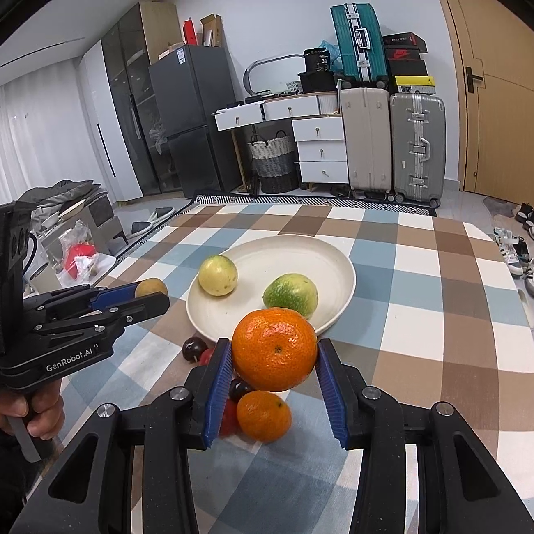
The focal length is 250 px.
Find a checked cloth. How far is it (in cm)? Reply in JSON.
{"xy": [431, 327], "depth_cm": 22.1}
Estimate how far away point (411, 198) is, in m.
1.381
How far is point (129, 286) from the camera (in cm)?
19.5
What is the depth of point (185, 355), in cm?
23.4
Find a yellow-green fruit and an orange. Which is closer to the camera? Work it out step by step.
Yellow-green fruit: at (217, 273), depth ~ 28.6 cm
Orange: at (274, 344), depth ~ 10.6 cm
Compare the depths: 10.6 < 28.6
Answer: orange
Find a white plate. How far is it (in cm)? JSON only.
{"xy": [261, 260], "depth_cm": 35.4}
